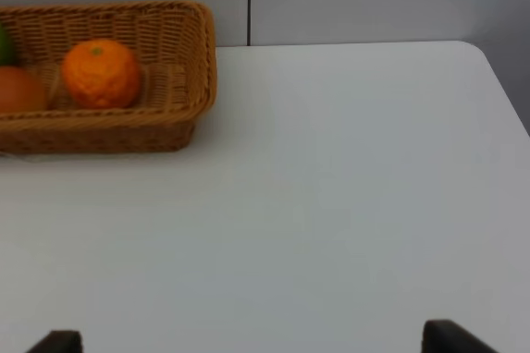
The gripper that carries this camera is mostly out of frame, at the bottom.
Quick check: fingertips to the tan basket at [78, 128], along the approach axis, how far in centimetres?
38.2
Quick one: lateral offset from the jaws to the tan basket in centimetres?
left 12.7
